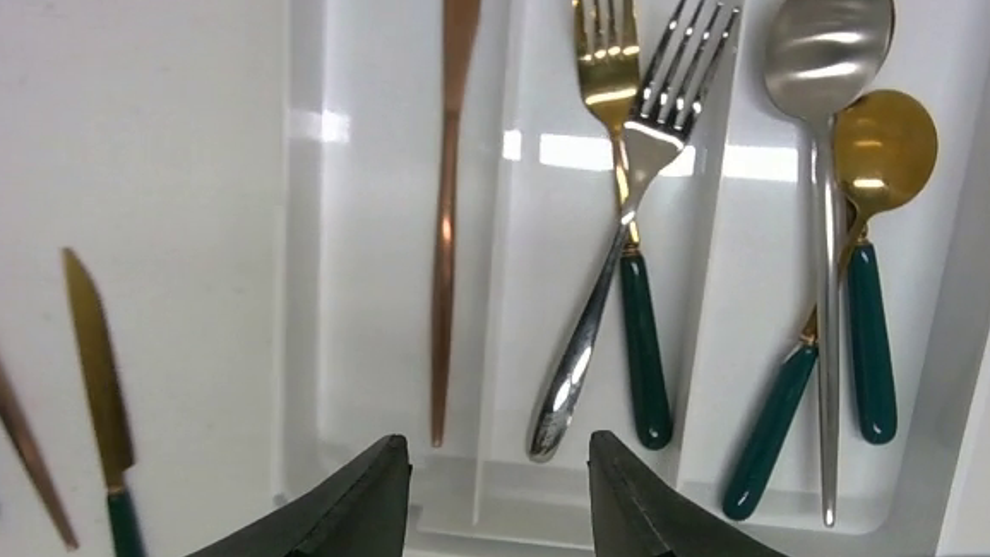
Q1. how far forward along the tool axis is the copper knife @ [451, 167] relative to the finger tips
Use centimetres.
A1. 16 cm

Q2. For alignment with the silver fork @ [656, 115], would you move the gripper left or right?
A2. right

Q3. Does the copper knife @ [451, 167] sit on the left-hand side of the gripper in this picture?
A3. yes

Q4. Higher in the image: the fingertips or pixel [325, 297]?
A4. pixel [325, 297]

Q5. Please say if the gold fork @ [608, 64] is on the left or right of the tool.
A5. right

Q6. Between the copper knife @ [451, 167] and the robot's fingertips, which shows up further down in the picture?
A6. the robot's fingertips

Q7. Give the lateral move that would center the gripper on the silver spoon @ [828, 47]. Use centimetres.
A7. right 12 cm

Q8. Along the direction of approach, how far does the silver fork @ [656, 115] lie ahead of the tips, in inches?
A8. 6 in

